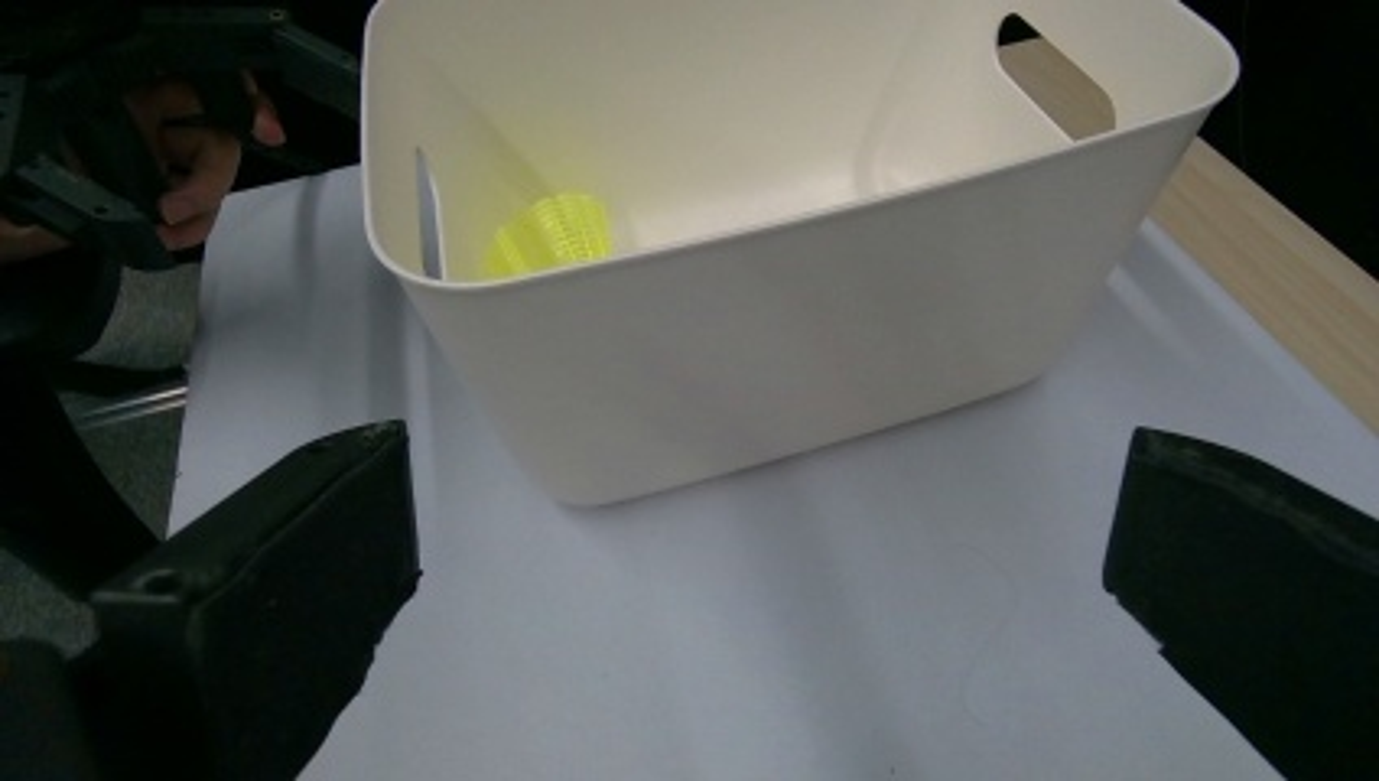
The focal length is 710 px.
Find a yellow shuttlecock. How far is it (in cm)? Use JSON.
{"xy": [557, 235], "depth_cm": 32.1}
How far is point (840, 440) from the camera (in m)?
0.30
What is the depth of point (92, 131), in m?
0.27
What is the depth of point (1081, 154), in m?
0.19
